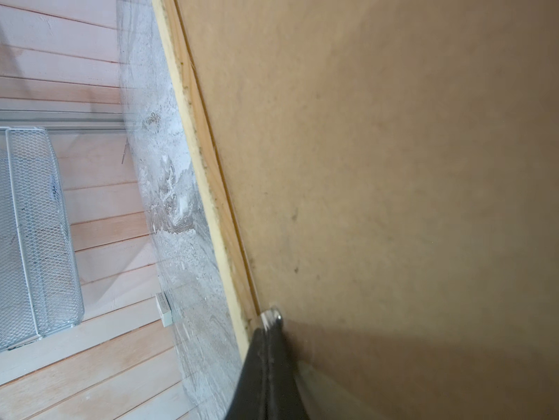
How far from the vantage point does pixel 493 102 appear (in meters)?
0.037

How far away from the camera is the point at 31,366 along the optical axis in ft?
1.326

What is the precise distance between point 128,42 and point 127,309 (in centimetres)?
48.0

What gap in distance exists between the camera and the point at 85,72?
41.6 cm

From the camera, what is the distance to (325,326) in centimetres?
7.3

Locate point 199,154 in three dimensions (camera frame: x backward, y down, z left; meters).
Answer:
(-0.111, -0.025, 0.039)

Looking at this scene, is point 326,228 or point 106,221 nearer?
point 326,228

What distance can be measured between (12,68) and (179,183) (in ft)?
1.423

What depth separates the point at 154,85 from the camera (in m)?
0.229

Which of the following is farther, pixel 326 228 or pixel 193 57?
pixel 193 57

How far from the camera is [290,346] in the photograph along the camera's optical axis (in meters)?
0.090

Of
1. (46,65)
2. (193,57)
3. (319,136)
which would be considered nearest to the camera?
(319,136)

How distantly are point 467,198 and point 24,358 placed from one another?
2.175 ft

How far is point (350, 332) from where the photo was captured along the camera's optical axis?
0.066 meters

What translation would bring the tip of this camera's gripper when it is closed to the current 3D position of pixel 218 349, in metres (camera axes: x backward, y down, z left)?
(-0.111, 0.066, 0.047)

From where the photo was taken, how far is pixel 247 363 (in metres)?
0.073

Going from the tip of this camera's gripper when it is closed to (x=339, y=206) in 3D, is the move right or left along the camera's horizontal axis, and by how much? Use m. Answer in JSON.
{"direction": "right", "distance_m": 0.022}

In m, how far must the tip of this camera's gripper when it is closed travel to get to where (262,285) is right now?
0.020

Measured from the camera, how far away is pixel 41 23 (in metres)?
0.321

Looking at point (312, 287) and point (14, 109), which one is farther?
point (14, 109)

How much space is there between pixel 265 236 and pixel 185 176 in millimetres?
136

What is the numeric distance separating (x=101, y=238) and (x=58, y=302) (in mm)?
141

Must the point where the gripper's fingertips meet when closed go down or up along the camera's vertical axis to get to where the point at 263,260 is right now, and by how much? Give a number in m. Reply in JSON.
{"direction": "up", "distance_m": 0.030}

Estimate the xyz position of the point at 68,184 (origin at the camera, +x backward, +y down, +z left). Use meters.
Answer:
(-0.486, -0.053, 0.463)

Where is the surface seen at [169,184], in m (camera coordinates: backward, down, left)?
(-0.251, -0.026, 0.122)

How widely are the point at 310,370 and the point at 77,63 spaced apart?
1.872 ft

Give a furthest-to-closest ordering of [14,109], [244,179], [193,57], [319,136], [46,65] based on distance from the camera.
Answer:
[14,109], [46,65], [193,57], [244,179], [319,136]
